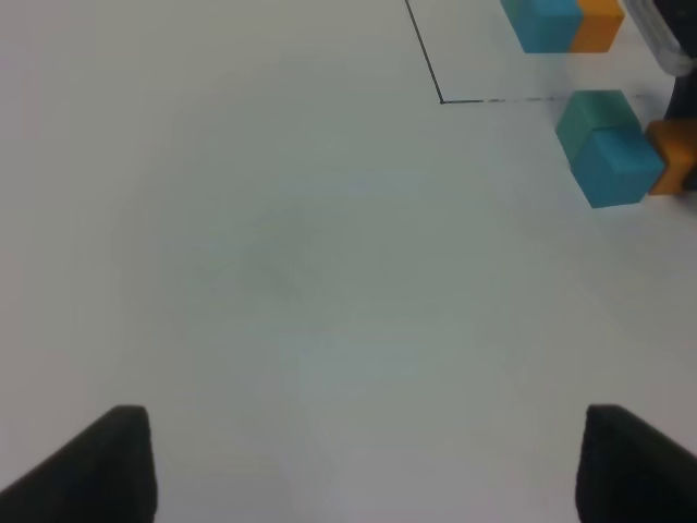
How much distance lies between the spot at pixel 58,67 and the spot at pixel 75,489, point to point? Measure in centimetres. I get 48.7 centimetres.
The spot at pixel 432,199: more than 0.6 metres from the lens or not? Nope
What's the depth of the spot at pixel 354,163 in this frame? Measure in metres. Looks like 0.479 metres.
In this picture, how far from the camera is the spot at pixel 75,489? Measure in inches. It's 3.6 inches away.
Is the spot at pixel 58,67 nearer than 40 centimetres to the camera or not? Nope
